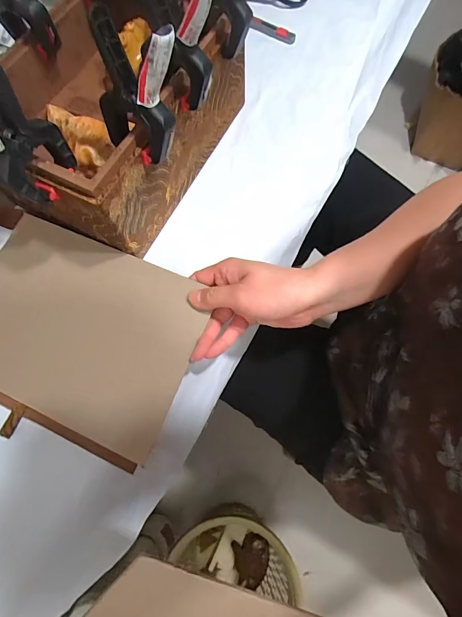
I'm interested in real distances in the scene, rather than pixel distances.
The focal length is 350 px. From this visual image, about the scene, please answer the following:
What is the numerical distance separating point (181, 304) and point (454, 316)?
235mm

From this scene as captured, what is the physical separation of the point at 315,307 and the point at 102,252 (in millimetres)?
229

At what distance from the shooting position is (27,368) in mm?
354

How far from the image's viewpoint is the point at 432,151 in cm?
118.3

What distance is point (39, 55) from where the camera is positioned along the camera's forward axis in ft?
1.113

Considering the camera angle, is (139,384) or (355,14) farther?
(355,14)

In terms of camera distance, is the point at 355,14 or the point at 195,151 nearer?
the point at 195,151

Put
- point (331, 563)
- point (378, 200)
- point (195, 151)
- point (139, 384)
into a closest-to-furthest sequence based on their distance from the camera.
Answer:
point (139, 384), point (195, 151), point (378, 200), point (331, 563)

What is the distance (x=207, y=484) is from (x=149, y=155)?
955 mm

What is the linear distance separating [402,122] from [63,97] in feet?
4.456

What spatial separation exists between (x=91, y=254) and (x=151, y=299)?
83mm

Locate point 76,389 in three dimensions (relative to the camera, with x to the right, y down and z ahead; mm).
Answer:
(-146, 74, 350)

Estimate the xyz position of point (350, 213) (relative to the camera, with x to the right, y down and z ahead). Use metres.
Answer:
(0.207, -0.167, 0.593)

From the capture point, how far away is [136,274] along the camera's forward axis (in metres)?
0.367

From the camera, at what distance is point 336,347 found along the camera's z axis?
0.465 meters

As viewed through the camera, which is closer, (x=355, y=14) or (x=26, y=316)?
(x=26, y=316)

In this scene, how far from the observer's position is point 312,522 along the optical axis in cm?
100.6

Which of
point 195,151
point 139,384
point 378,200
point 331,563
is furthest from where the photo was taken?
point 331,563

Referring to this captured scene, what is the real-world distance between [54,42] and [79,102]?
6.1 cm

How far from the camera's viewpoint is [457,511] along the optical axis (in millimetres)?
207

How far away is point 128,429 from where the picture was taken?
1.113ft

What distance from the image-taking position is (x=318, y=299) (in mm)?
316

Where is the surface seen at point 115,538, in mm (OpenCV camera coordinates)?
(-110, 217, 372)
